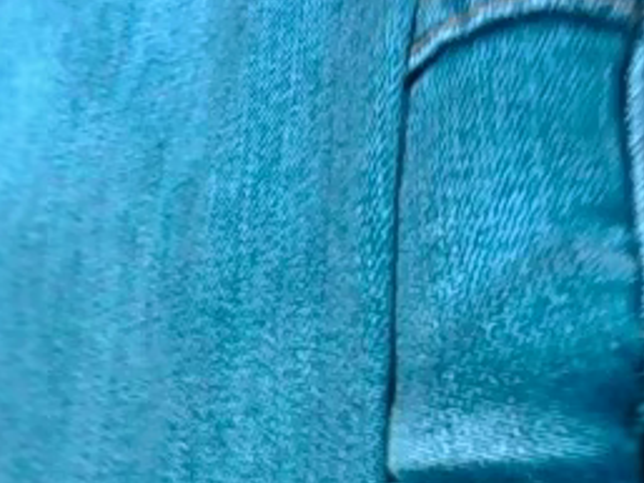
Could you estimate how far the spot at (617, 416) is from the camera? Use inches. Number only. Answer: 3.0
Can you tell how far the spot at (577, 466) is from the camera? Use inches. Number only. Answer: 3.0
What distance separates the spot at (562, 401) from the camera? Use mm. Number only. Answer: 78
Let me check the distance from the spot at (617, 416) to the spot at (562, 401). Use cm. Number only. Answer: 0.5
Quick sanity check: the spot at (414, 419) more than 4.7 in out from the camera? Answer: Nope.
